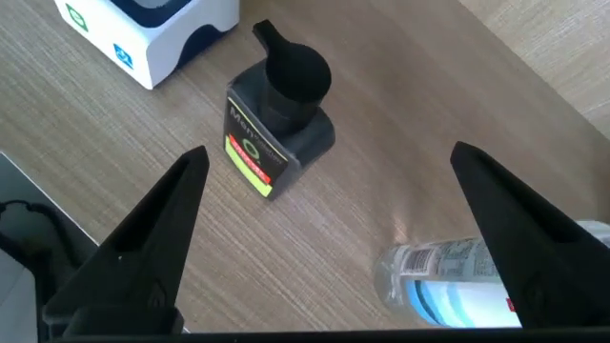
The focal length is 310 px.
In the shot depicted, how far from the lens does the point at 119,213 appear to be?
0.197 metres

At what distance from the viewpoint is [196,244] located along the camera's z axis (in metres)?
0.204
